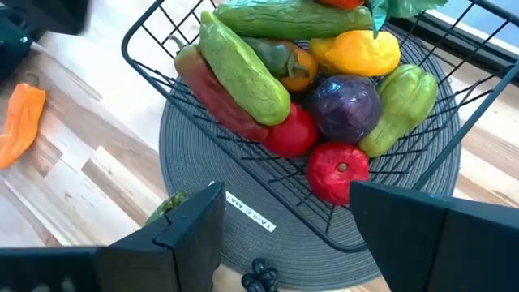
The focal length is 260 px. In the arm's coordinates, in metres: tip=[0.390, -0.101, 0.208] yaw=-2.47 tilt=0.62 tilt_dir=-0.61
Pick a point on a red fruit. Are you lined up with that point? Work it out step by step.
Red fruit: at (336, 171)
Going straight down, the gripper lands at: (309, 204)
Error right in the image ~ 0.029 m
Error up in the image ~ 0.030 m
Image right, in the arm's axes = (cos(yaw), sin(yaw)) = (cos(-2.47), sin(-2.47)) = (-0.783, -0.622)
Image up, in the arm's axes = (-sin(yaw), cos(yaw)) = (0.622, -0.783)
Move = error right * image right + error up * image up = 0.029 * (-0.783, -0.622) + 0.030 * (0.622, -0.783) = (-0.004, -0.042) m
New position = tip + move = (0.390, -0.101) + (-0.004, -0.042) = (0.386, -0.143) m
Length of the move = sqrt((-0.004)**2 + (-0.042)**2) = 0.042 m
Lined up (within 0.02 m)? 0.042 >= 0.02, so no
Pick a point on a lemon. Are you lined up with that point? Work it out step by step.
Lemon: at (357, 50)
Going straight down, the gripper lands at: (309, 204)
Error right in the image ~ 0.055 m
Error up in the image ~ 0.146 m
Image right, in the arm's axes = (cos(yaw), sin(yaw)) = (cos(-2.47), sin(-2.47)) = (-0.783, -0.622)
Image up, in the arm's axes = (-sin(yaw), cos(yaw)) = (0.622, -0.783)
Move = error right * image right + error up * image up = 0.055 * (-0.783, -0.622) + 0.146 * (0.622, -0.783) = (0.048, -0.149) m
New position = tip + move = (0.390, -0.101) + (0.048, -0.149) = (0.438, -0.250) m
Length of the move = sqrt(0.048**2 + (-0.149)**2) = 0.157 m
Lined up (within 0.02 m)? 0.157 >= 0.02, so no
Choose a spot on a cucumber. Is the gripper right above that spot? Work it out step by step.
Cucumber: at (244, 68)
Going straight down, the gripper lands at: (309, 204)
Error right in the image ~ -0.050 m
Error up in the image ~ 0.117 m
Image right, in the arm's axes = (cos(yaw), sin(yaw)) = (cos(-2.47), sin(-2.47)) = (-0.783, -0.622)
Image up, in the arm's axes = (-sin(yaw), cos(yaw)) = (0.622, -0.783)
Move = error right * image right + error up * image up = -0.050 * (-0.783, -0.622) + 0.117 * (0.622, -0.783) = (0.112, -0.061) m
New position = tip + move = (0.390, -0.101) + (0.112, -0.061) = (0.502, -0.162) m
Length of the move = sqrt(0.112**2 + (-0.061)**2) = 0.128 m
Lined up (within 0.02 m)? 0.128 >= 0.02, so no
